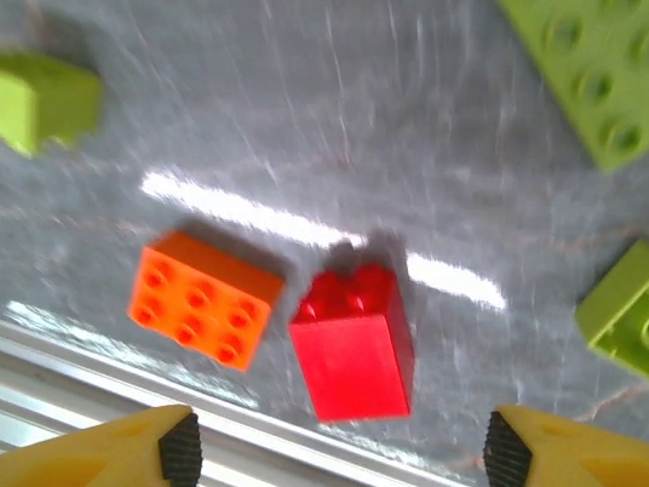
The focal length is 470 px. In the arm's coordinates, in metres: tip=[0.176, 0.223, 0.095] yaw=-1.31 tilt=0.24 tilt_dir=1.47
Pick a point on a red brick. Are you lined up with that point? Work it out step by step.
Red brick: pixel (351, 343)
Spot straight below the gripper: (382, 300)
Error right in the image ~ -0.008 m
Error up in the image ~ -0.012 m
Image right, in the arm's axes = (cos(yaw), sin(yaw)) = (cos(-1.31), sin(-1.31)) = (0.258, -0.966)
Image up, in the arm's axes = (-sin(yaw), cos(yaw)) = (0.966, 0.258)
Move = error right * image right + error up * image up = -0.008 * (0.258, -0.966) + (-0.012) * (0.966, 0.258) = (-0.014, 0.005) m
Target = tip + move = (0.176, 0.223) + (-0.014, 0.005) = (0.162, 0.228) m
Length of the move = sqrt((-0.014)**2 + 0.005**2) = 0.015 m
Lined up (within 0.02 m)? 0.015 < 0.02, so yes
